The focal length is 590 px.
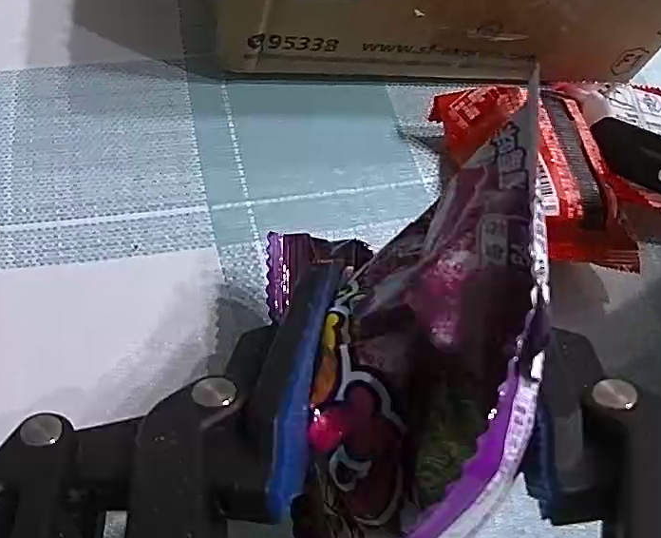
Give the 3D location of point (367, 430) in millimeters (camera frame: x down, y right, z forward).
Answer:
(29, 6, 103)

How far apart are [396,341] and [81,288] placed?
12.5 cm

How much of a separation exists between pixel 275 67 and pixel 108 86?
0.070m

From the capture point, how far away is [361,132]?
0.241 m

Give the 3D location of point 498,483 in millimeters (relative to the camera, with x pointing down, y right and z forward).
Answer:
(33, 23, 80)

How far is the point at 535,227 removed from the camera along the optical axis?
0.303ft

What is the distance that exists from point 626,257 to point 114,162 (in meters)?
0.205

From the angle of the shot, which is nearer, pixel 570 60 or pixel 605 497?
pixel 605 497

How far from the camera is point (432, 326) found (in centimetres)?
10.1

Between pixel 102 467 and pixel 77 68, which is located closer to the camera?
pixel 102 467

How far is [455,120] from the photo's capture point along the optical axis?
23.3 centimetres

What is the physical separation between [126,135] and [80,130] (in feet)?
0.062

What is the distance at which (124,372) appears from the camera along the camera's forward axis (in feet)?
0.590

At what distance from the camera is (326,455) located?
0.104 metres

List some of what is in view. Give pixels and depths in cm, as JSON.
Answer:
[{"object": "purple snack bag", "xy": [431, 344], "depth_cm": 10.1}]

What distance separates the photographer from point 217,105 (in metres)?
0.228

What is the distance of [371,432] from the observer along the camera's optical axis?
0.337ft

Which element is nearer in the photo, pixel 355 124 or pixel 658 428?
pixel 658 428
